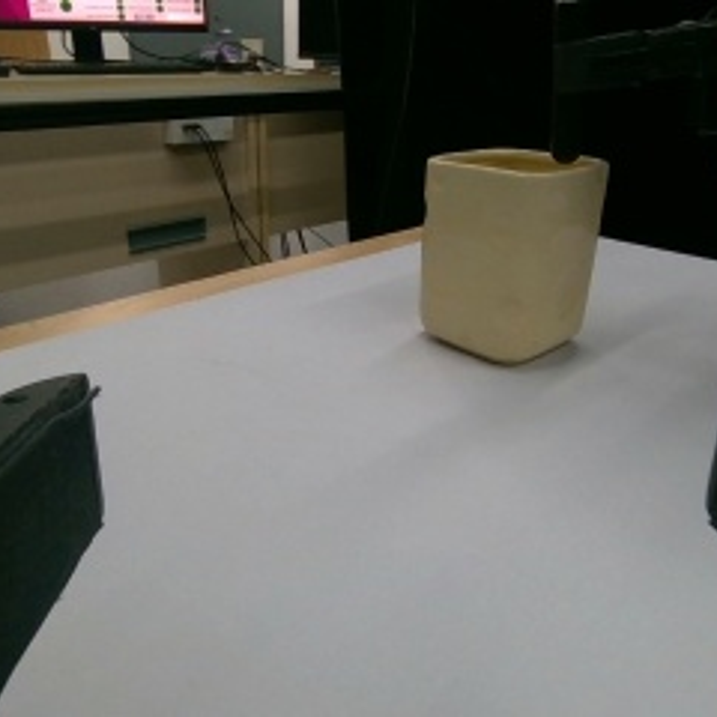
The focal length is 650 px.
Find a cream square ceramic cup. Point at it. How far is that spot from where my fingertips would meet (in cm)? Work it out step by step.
Where the fingertips would meet: at (391, 395), depth ~ 11.2 cm
Cream square ceramic cup: at (515, 201), depth ~ 32.4 cm
Ahead = object depth - fingertip depth = 32.4 - 11.2 = 21.2 cm
Right of the fingertips ~ 8.3 cm
Down from the fingertips ~ -8.5 cm
Straight-line distance = sqrt(ahead**2 + right**2 + down**2) = sqrt(21.2**2 + 8.3**2 + (-8.5)**2) = 24.3 cm
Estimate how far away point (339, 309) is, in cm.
45.3
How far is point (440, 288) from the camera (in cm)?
37.4
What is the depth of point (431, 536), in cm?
23.6
